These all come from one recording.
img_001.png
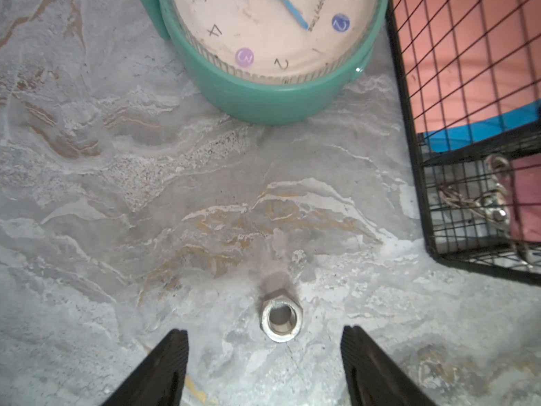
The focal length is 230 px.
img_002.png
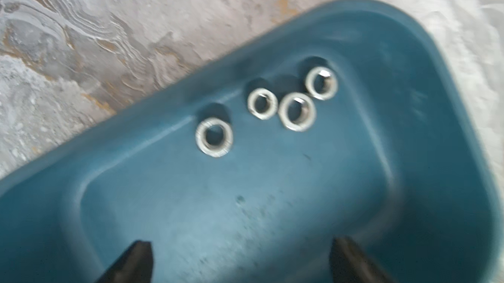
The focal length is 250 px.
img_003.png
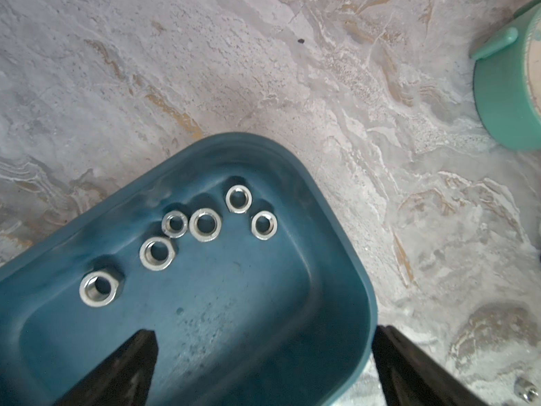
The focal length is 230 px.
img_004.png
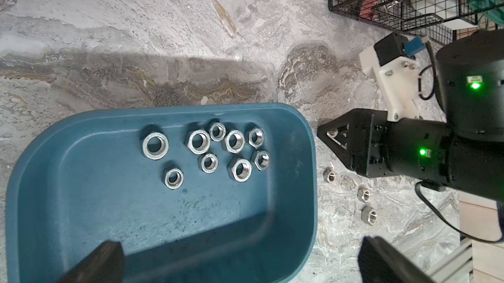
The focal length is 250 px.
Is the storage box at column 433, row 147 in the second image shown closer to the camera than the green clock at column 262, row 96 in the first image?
No
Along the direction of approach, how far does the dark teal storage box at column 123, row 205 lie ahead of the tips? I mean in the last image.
0.10 meters
